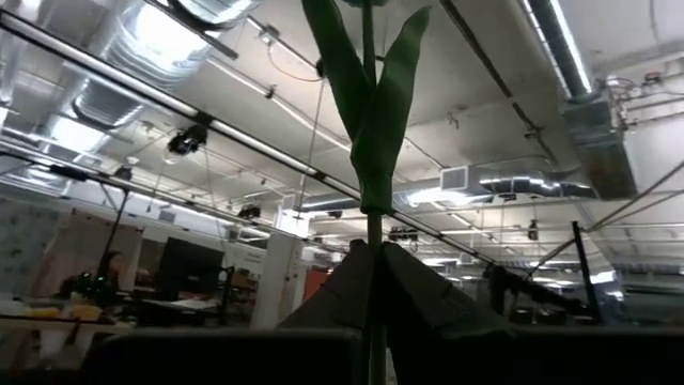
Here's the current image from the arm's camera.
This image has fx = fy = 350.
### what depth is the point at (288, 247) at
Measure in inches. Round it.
Approximately 237 in

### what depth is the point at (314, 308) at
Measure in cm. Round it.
Approximately 6 cm

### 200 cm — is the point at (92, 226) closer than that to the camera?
Nope

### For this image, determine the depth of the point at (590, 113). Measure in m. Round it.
Approximately 2.47 m

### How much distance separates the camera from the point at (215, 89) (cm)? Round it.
Approximately 341 cm

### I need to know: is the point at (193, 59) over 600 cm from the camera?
Nope

